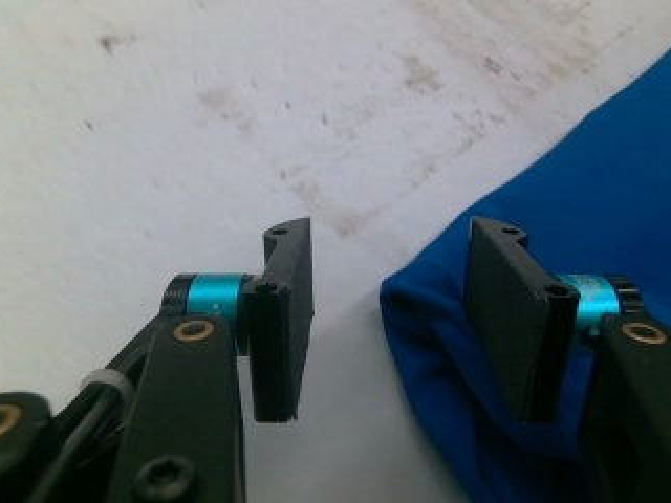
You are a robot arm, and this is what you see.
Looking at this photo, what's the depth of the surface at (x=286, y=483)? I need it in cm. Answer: 9.6 cm
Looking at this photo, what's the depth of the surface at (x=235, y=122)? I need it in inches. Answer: 6.0 in
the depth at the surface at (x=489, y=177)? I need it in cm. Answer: 14.4 cm
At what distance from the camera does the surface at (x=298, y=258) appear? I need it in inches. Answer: 3.3 in
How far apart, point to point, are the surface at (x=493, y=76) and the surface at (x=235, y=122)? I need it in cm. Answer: 9.9 cm
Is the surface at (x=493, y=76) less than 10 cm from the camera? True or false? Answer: False
